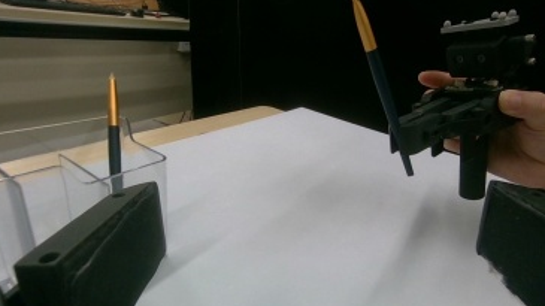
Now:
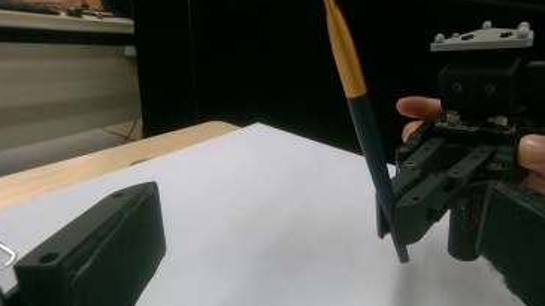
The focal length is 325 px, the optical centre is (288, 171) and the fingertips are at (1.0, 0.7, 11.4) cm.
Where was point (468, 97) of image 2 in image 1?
[467, 65]
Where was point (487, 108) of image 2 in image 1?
[480, 72]
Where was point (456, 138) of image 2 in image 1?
[458, 97]
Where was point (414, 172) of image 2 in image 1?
[419, 113]
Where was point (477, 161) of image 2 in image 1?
[466, 107]
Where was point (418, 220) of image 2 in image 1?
[416, 137]
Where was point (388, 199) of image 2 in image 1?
[396, 125]
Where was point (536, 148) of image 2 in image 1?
[512, 98]
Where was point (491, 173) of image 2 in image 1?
[475, 113]
